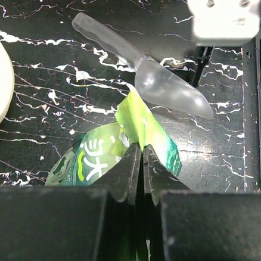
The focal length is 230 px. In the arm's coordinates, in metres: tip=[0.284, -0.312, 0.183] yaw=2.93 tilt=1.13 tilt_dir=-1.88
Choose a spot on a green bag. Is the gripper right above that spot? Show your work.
Green bag: pixel (109, 154)
Where the gripper would land: (116, 165)
Gap right in the image ~ -0.019 m
Gap up in the image ~ 0.001 m
Image right, in the arm's axes = (cos(yaw), sin(yaw)) = (cos(2.93), sin(2.93)) = (-0.978, 0.210)
Image up, in the arm's axes = (-sin(yaw), cos(yaw)) = (-0.210, -0.978)
Move = gap right * image right + gap up * image up = -0.019 * (-0.978, 0.210) + 0.001 * (-0.210, -0.978) = (0.018, -0.005) m
New position = tip + move = (0.284, -0.312) + (0.018, -0.005) = (0.302, -0.317) m
Distance to move = sqrt(0.018**2 + (-0.005)**2) = 0.019 m
Lined up (within 0.02 m)? 0.019 < 0.02, so yes
